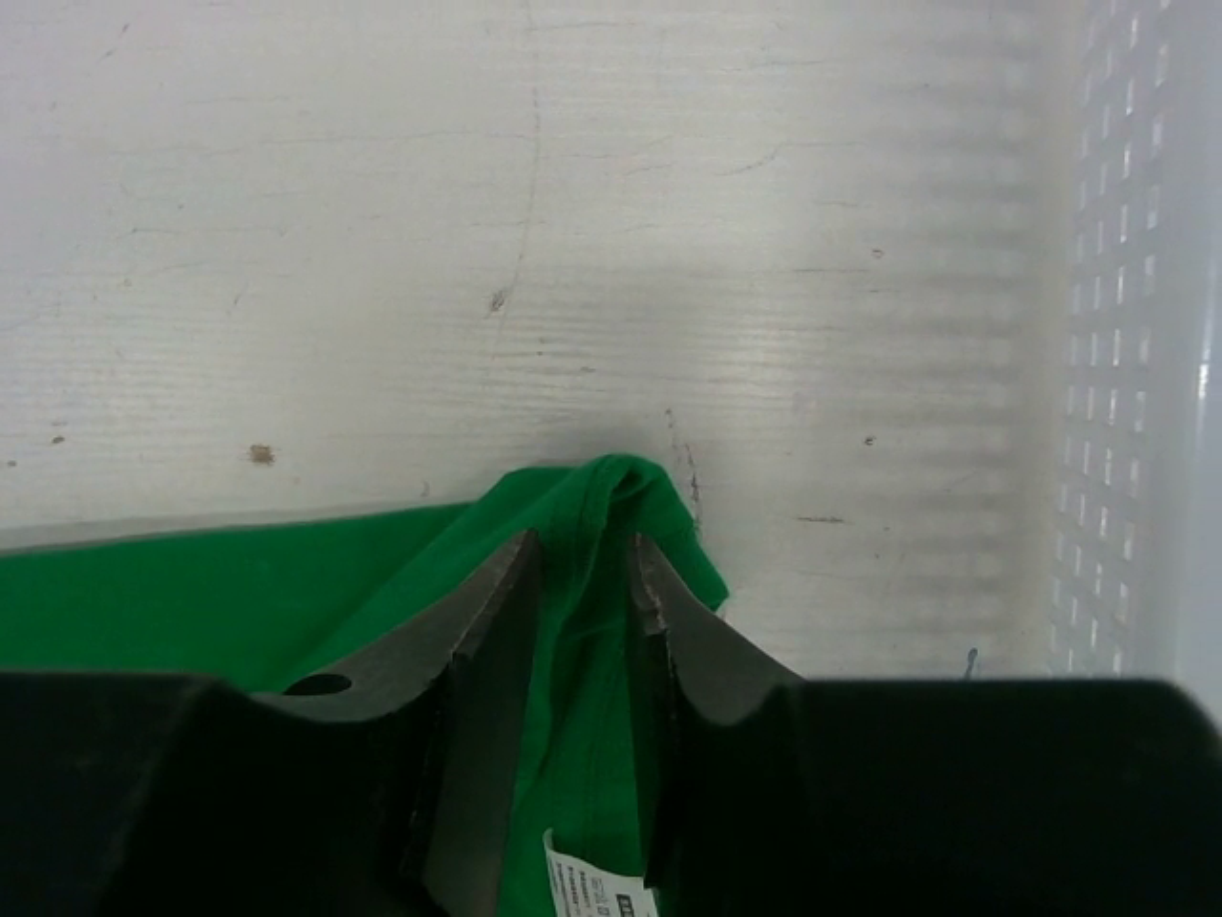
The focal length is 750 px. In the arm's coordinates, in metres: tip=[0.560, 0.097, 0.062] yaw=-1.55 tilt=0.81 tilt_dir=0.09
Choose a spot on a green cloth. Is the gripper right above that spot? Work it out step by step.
Green cloth: pixel (256, 606)
Spot straight below the gripper: (592, 532)
Gap right in the image ≈ -0.088 m
Gap up in the image ≈ -0.023 m
Image right, in the arm's axes = (cos(yaw), sin(yaw)) = (cos(-1.55), sin(-1.55)) = (0.021, -1.000)
Image up, in the arm's axes = (-sin(yaw), cos(yaw)) = (1.000, 0.021)
Move = gap right × image right + gap up × image up = -0.088 × (0.021, -1.000) + (-0.023) × (1.000, 0.021) = (-0.025, 0.088) m
Goal = tip + move = (0.560, 0.097) + (-0.025, 0.088) = (0.535, 0.185) m
Distance to move = √((-0.025)² + 0.088²) = 0.091 m
Lined up (within 0.02 m)? 0.091 ≥ 0.02, so no
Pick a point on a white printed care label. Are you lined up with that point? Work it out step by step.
White printed care label: pixel (583, 889)
Spot straight below the gripper: (592, 532)
Gap right in the image ≈ -0.002 m
Gap up in the image ≈ -0.092 m
Image right, in the arm's axes = (cos(yaw), sin(yaw)) = (cos(-1.55), sin(-1.55)) = (0.021, -1.000)
Image up, in the arm's axes = (-sin(yaw), cos(yaw)) = (1.000, 0.021)
Move = gap right × image right + gap up × image up = -0.002 × (0.021, -1.000) + (-0.092) × (1.000, 0.021) = (-0.092, 0.000) m
Goal = tip + move = (0.560, 0.097) + (-0.092, 0.000) = (0.468, 0.097) m
Distance to move = √((-0.092)² + 0.000²) = 0.092 m
Lined up (within 0.02 m)? 0.092 ≥ 0.02, so no
